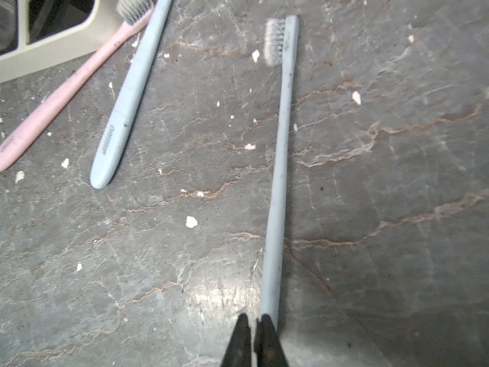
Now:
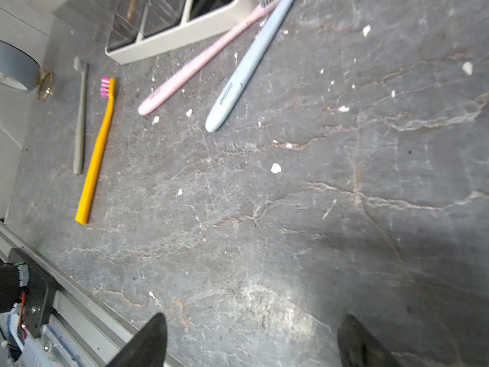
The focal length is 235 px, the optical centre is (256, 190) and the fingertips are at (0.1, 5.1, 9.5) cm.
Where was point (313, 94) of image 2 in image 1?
[214, 132]
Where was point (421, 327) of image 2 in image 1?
[361, 358]
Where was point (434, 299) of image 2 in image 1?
[367, 329]
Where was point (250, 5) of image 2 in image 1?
[113, 21]
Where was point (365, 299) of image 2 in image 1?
[309, 345]
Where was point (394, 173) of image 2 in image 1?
[312, 212]
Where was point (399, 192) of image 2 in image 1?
[320, 231]
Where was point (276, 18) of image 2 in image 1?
[151, 38]
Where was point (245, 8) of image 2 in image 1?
[107, 25]
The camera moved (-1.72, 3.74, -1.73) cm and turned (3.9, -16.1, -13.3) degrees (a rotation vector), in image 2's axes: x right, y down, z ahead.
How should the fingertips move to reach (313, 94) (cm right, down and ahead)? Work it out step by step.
Same point in image 1: (214, 132)
Lens distortion: small
With the camera's turn undone = (214, 132) rotated by (-3.9, 16.1, 13.3) degrees = (293, 148)
Disparity in y = 148 - 94 = 54 px
Pixels from centre = 148 - 190 = -42 px
Depth = (focal length · move down - pixels from centre · move ahead) / disparity = (235 · 3.74 - (-42) · (-1.73)) / 54 = (878.9 - 72.66) / 54 = 806.24 / 54 = 14.9 cm
Right of the camera ≈ 3.6 cm
Down from the camera ≈ -5.6 cm
Offset = (right, down, depth) - fingertips = (3.6, -5.6, 14.9) - (0.1, 5.1, 9.5) = (3.5, -10.7, 5.4) cm
Is that point where the fingertips would close? no
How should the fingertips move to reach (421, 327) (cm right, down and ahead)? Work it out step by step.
Same point in image 1: (361, 358)
Lens distortion: small
With the camera's turn undone = (361, 358) rotated by (-3.9, 16.1, 13.3) degrees = (406, 449)
Disparity in y = 449 - 327 = 122 px
Pixels from centre = 449 - 190 = 259 px
Depth = (focal length · move down - pixels from centre · move ahead) / disparity = (235 · 3.74 - 259 · (-1.73)) / 122 = (878.9 - (-448.07)) / 122 = 1326.97 / 122 = 10.9 cm
Right of the camera ≈ 7.7 cm
Down from the camera ≈ 6.0 cm
Offset = (right, down, depth) - fingertips = (7.7, 6.0, 10.9) - (0.1, 5.1, 9.5) = (7.6, 0.9, 1.4) cm
Is that point where the fingertips would close? no
